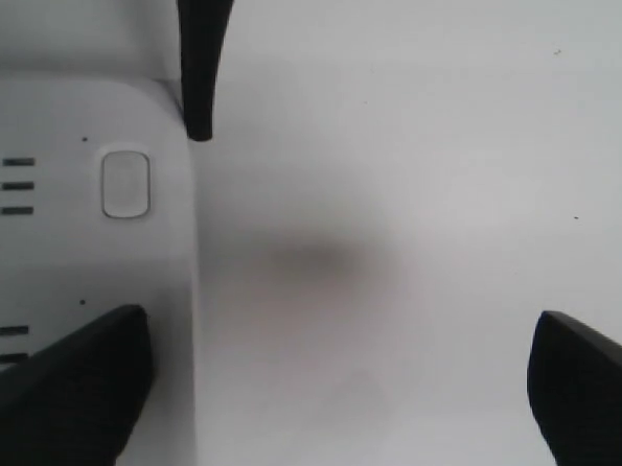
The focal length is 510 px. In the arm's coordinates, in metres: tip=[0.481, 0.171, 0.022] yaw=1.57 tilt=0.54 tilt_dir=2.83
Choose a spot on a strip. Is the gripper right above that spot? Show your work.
Strip: at (64, 126)
Going straight down, the gripper lands at: (310, 356)
Offset right in the image ~ -0.069 m
Offset up in the image ~ 0.060 m
Image right, in the arm's axes = (cos(yaw), sin(yaw)) = (cos(1.57), sin(1.57)) = (0.001, 1.000)
Image up, in the arm's axes = (-sin(yaw), cos(yaw)) = (-1.000, 0.001)
Move = offset right * image right + offset up * image up = -0.069 * (0.001, 1.000) + 0.060 * (-1.000, 0.001) = (-0.060, -0.069) m
Goal = tip + move = (0.481, 0.171) + (-0.060, -0.069) = (0.421, 0.102) m
Length of the move = sqrt((-0.060)**2 + (-0.069)**2) = 0.091 m
Lined up (within 0.02 m)? 0.091 >= 0.02, so no
